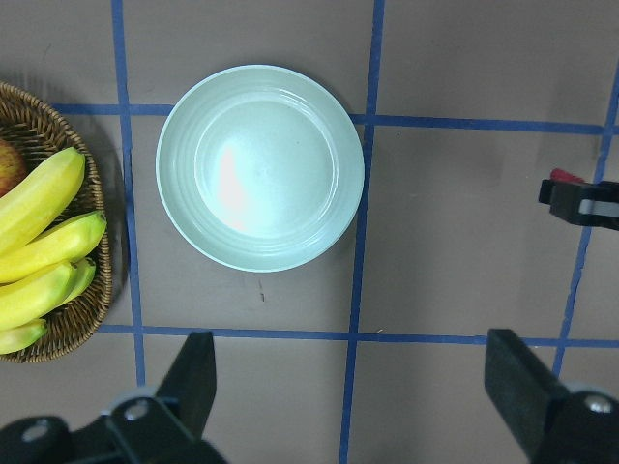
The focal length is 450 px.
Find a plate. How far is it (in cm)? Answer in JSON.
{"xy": [261, 155], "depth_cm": 44.4}
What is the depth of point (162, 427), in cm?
9.3
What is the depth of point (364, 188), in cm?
46.0
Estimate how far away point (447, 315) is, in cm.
50.1
